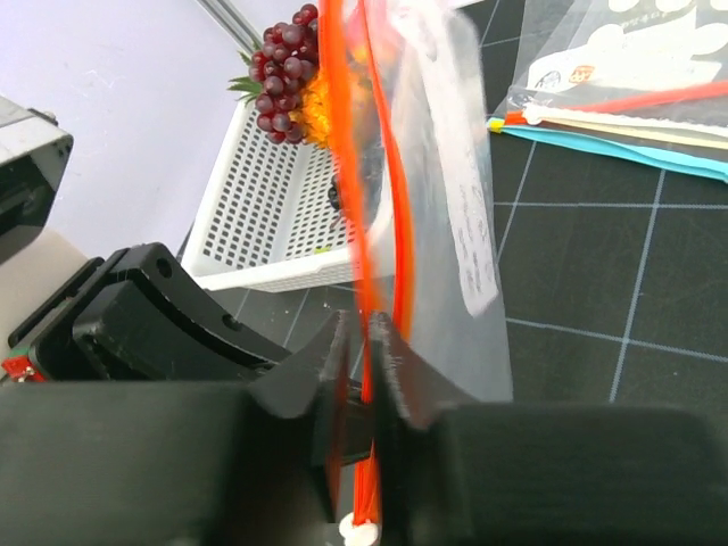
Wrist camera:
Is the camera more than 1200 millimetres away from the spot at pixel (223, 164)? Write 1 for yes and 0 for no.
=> 0
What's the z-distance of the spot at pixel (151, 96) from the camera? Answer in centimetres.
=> 70.6 centimetres
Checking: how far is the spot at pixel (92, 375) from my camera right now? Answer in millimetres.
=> 129 millimetres
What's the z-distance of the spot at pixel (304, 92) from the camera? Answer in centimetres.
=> 48.9 centimetres
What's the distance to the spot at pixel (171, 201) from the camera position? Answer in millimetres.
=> 751 millimetres
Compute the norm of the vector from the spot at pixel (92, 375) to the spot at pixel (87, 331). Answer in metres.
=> 0.016 metres
